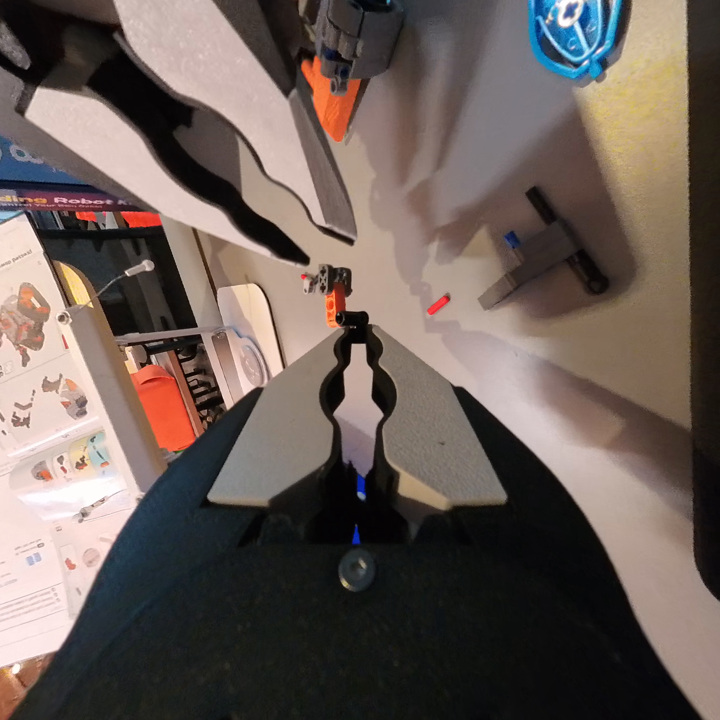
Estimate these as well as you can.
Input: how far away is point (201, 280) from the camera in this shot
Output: 51 cm
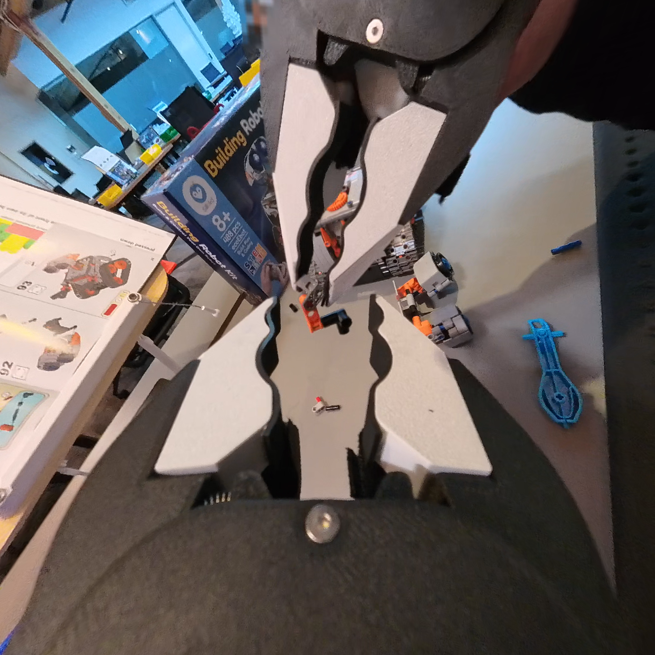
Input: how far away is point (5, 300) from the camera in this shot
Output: 28 cm
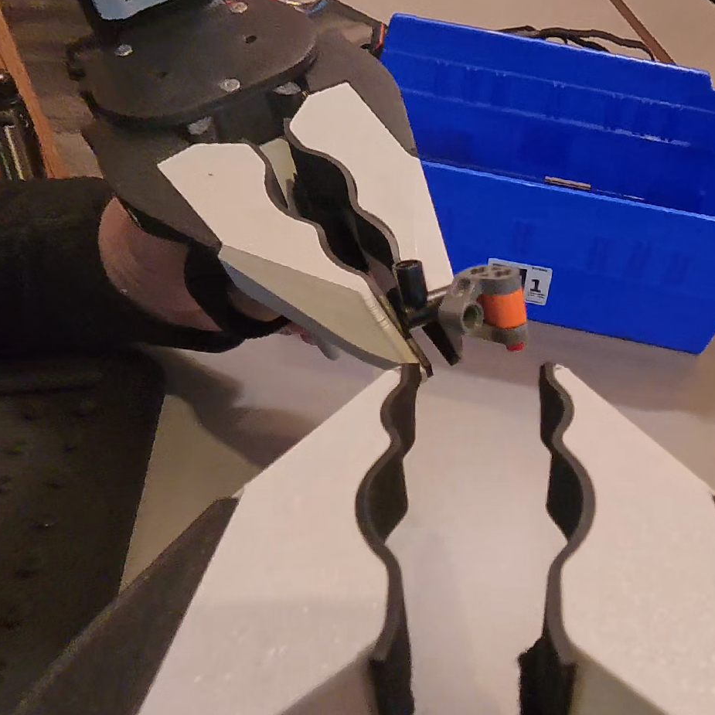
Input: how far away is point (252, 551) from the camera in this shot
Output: 8 cm
